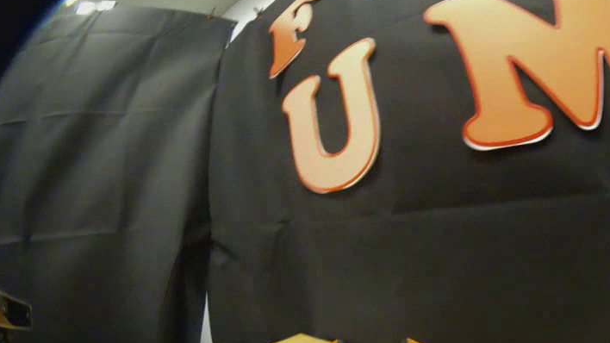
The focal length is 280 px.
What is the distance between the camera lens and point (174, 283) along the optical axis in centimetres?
61.3

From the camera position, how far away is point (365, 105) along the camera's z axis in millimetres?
445

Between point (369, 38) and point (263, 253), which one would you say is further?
point (263, 253)

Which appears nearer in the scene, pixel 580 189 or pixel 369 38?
pixel 580 189

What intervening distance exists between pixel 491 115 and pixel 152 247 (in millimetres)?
760

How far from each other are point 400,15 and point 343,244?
484 millimetres

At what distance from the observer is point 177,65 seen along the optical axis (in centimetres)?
80.2

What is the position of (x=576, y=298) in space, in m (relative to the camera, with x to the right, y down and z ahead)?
(0.303, 0.149, 0.163)

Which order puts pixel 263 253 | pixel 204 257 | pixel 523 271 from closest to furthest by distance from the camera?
pixel 523 271 → pixel 263 253 → pixel 204 257

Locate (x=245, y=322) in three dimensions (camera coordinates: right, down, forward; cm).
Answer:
(-17.3, 41.3, 58.9)

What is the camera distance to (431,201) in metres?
0.339

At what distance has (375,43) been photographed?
0.443 meters

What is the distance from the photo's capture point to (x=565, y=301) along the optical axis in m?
0.174

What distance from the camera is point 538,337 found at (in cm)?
18.6

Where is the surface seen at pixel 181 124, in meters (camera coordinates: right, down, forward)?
(-0.376, -0.173, 0.767)

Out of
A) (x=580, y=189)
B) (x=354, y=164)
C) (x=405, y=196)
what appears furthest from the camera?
(x=354, y=164)

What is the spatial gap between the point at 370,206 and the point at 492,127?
227mm

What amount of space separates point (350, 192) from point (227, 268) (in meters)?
0.415

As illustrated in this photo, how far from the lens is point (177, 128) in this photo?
2.484ft

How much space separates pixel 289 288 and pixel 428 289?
12.85 inches

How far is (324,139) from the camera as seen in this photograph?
52.4 centimetres

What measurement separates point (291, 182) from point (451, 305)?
0.413 m

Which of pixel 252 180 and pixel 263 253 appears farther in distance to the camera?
pixel 252 180
